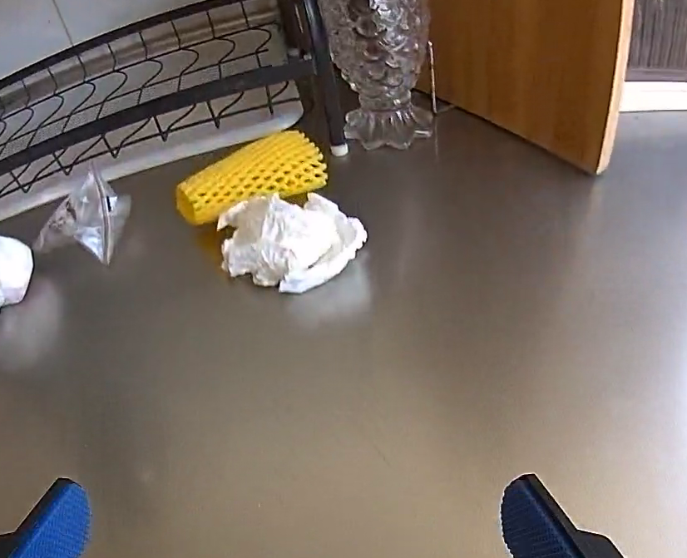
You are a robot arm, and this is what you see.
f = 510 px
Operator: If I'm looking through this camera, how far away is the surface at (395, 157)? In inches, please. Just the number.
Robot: 13.5
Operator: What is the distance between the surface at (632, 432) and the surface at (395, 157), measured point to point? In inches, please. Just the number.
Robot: 9.1
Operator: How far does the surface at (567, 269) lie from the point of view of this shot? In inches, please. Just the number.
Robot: 10.2
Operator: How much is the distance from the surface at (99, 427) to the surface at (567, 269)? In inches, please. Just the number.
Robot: 10.1
